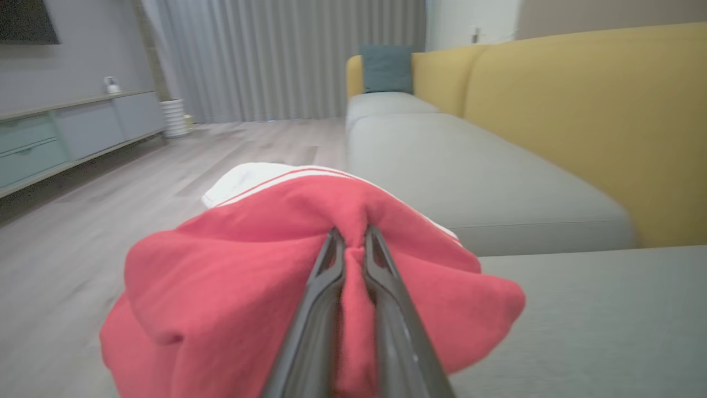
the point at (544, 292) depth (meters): 0.3
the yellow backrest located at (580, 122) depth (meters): 0.7
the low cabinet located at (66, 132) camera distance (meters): 1.6
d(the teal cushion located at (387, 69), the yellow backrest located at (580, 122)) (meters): 2.0
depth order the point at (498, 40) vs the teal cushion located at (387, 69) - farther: teal cushion located at (387, 69)
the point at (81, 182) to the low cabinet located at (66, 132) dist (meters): 0.3
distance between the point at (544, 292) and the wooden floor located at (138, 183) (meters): 2.1
